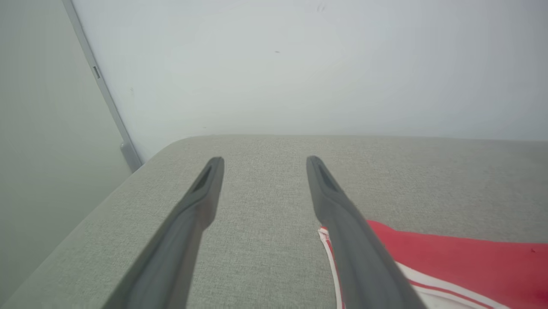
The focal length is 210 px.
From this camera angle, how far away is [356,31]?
517 millimetres

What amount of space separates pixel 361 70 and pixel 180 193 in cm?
53.2

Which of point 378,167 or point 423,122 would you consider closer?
point 378,167

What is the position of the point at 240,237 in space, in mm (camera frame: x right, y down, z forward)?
(-41, 111, 256)

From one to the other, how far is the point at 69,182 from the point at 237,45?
66.1cm

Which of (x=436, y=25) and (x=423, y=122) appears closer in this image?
(x=436, y=25)

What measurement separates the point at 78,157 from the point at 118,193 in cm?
43.4

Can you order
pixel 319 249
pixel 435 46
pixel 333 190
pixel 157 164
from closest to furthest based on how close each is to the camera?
pixel 333 190 < pixel 319 249 < pixel 157 164 < pixel 435 46

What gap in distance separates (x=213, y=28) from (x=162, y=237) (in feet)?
2.075

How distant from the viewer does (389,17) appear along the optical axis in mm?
489

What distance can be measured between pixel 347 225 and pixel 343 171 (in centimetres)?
29.0

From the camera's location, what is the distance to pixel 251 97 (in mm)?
655

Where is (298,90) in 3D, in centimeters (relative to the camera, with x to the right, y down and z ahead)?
(7.2, -17.0, 61.8)

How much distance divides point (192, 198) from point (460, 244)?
27.7cm

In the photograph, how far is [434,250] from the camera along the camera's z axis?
207 millimetres

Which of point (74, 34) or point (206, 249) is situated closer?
point (206, 249)

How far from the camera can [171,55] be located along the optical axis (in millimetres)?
626

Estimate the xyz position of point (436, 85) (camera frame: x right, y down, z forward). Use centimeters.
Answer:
(43.9, -16.7, 54.9)

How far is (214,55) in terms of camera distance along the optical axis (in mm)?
606

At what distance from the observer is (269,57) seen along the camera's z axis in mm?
584

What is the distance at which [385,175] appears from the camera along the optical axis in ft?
1.077

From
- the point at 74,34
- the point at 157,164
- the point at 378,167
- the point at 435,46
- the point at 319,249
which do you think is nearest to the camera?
the point at 319,249

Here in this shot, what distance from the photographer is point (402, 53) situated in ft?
1.717
